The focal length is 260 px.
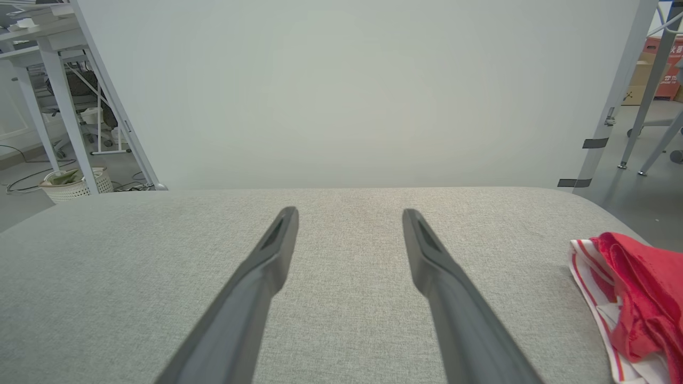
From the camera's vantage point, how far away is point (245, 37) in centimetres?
57.1

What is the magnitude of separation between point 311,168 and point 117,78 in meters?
0.595

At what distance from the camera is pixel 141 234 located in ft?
1.269

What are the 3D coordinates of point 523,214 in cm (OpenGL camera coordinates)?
(25.9, -3.4, -36.7)

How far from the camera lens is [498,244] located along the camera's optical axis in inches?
12.37

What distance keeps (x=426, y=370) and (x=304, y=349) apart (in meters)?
0.099

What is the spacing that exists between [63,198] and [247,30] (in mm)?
1499

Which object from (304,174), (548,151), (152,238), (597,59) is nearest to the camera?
(152,238)

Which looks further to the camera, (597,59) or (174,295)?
(597,59)

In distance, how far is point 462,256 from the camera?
29.7 cm

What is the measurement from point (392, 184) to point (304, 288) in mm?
455

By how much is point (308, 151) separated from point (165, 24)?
0.443 meters

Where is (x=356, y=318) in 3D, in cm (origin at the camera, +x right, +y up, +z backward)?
(1.4, -11.8, -24.0)

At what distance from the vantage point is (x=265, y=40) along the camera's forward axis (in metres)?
0.566

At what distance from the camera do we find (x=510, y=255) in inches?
11.64

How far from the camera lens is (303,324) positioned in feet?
0.783

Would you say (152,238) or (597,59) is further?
(597,59)

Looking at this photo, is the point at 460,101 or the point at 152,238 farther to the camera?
the point at 460,101

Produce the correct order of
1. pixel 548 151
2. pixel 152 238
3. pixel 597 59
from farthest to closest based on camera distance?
pixel 548 151 > pixel 597 59 > pixel 152 238

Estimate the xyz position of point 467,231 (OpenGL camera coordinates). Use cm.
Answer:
(16.4, -5.4, -33.7)

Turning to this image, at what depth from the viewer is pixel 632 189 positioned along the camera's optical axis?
1097 millimetres

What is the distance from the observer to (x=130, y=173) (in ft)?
5.700
